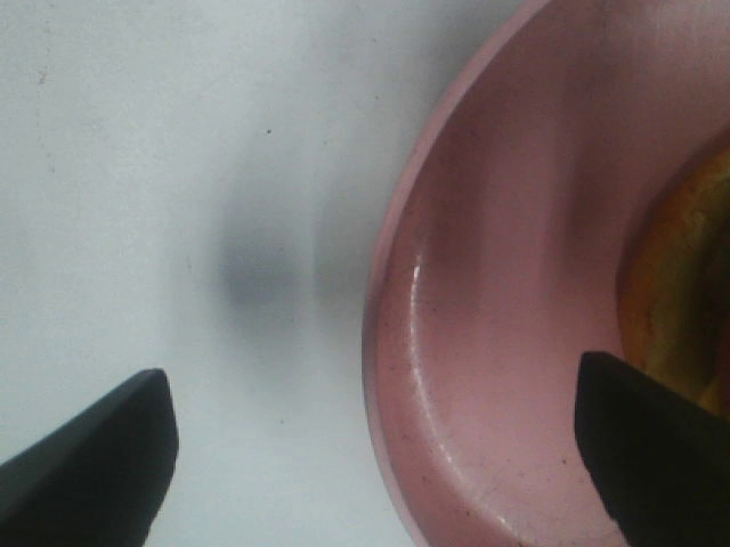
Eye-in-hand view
Query: Verify: TCP axis passes within 0.039 metres of the burger at <684, 286>. Return a boolean.
Result: false
Query: Please estimate how far the burger at <684, 286> lies ahead of the gripper tips along its pointing axis. Use m.
Result: 0.032
Query: In the wrist camera image, what side-to-side and up-down translation aligns the tool tip with the pink plate at <502, 286> in m? Positive means right and down.
Result: (0.037, -0.010)
